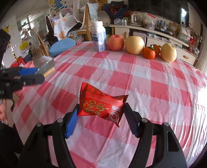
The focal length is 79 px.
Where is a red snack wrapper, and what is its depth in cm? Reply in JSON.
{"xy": [102, 106], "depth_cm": 10.2}
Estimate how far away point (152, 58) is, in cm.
24.3
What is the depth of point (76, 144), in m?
0.108
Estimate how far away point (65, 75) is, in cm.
24.2
